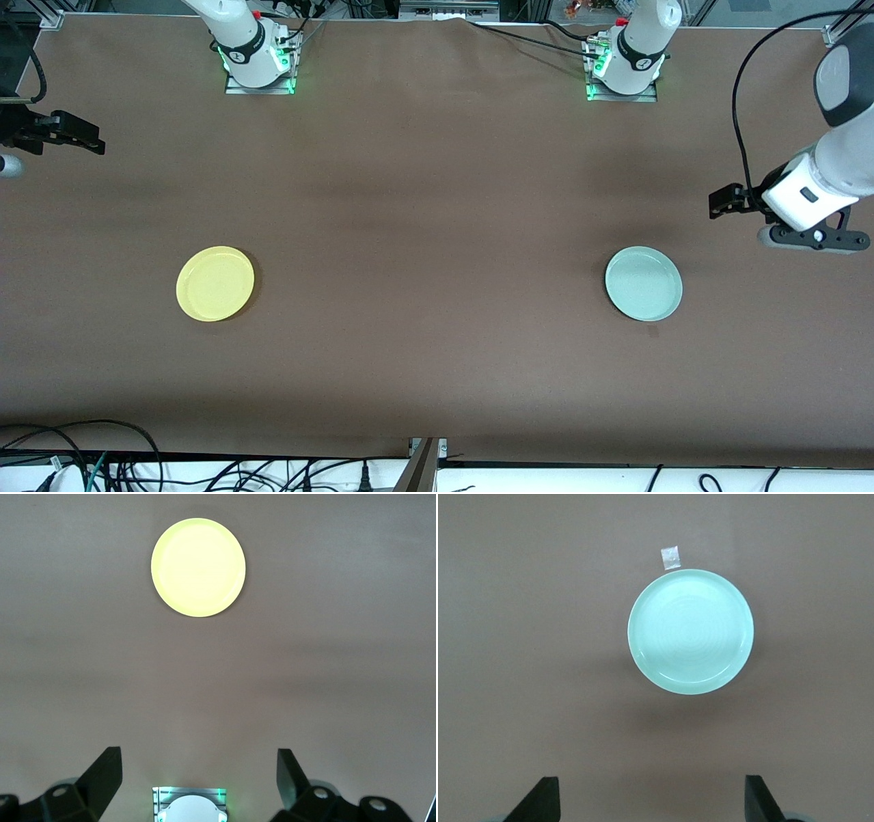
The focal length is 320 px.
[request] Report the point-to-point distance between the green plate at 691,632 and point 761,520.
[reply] 7.2 inches
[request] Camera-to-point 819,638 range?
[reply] 18.1 inches
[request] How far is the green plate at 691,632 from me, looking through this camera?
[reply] 18.4 inches
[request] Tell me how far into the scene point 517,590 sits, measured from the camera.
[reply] 18.8 inches
